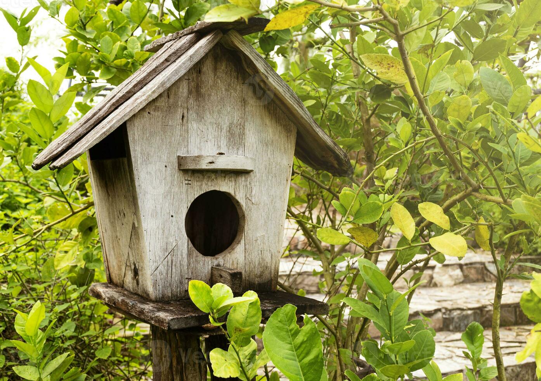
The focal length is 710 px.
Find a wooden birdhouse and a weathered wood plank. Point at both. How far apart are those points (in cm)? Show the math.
Wooden birdhouse: at (196, 163), depth ~ 79.7 cm
Weathered wood plank: at (187, 309), depth ~ 75.5 cm
Offset across the image ~ 15.6 cm
Depth offset = 79.7 - 75.5 = 4.2 cm
Total distance = sqrt(offset across the image**2 + depth offset**2) = sqrt(15.6**2 + 4.2**2) = 16.2 cm
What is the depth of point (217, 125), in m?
0.827
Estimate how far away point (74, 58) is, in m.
0.936
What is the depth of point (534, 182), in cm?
70.4
